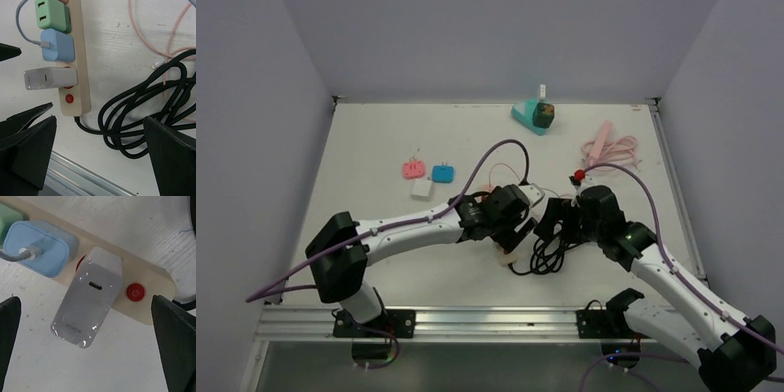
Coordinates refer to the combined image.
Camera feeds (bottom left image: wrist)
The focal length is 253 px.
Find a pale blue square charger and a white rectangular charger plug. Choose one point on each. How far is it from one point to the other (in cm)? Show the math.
Pale blue square charger: pixel (41, 247), depth ≈ 16.5 cm
White rectangular charger plug: pixel (87, 303), depth ≈ 15.4 cm
Difference across the image ≈ 4.6 cm
Depth difference = 16.5 − 15.4 = 1.1 cm
Distance = √(difference across the image² + depth difference²) = √(4.6² + 1.1²) = 4.7 cm
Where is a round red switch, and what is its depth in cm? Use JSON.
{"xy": [134, 292], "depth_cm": 21.0}
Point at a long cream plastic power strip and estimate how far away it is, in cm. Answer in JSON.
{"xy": [158, 283], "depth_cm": 20.9}
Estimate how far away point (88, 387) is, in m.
0.27
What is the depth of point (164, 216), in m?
0.23
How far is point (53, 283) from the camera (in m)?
0.25
